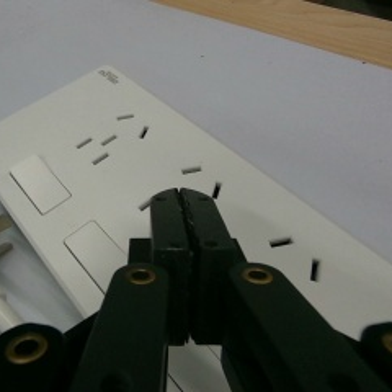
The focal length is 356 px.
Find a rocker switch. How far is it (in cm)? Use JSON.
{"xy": [95, 245], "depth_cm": 12.5}
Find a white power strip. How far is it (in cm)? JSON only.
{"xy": [146, 175], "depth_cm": 14.3}
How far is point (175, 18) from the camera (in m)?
0.259
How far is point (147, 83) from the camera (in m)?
0.217
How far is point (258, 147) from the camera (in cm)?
18.0
